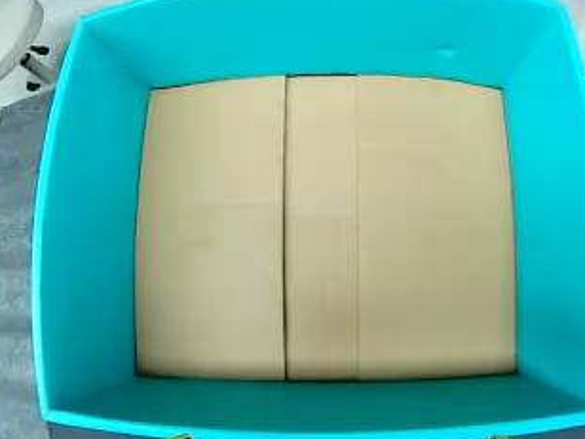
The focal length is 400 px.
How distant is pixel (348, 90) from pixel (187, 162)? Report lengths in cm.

I'd say 16cm.

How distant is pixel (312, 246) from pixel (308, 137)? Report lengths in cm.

I'd say 10cm.

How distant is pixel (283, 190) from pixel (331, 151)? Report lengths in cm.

I'd say 6cm.

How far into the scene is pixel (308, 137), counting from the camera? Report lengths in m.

Close to 0.36m.

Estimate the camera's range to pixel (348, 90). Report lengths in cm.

I'd estimate 37cm.

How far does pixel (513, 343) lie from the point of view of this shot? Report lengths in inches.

Close to 12in.

